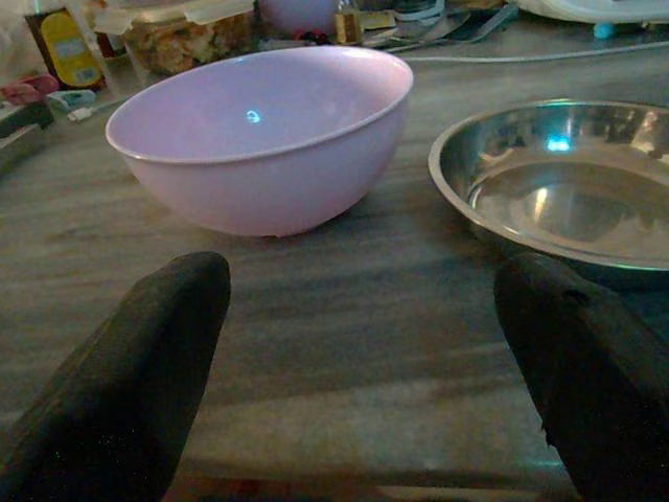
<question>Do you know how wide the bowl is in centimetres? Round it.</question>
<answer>Approx. 12 cm.</answer>
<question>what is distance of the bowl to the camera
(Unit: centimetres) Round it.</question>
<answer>Approx. 26 cm.</answer>
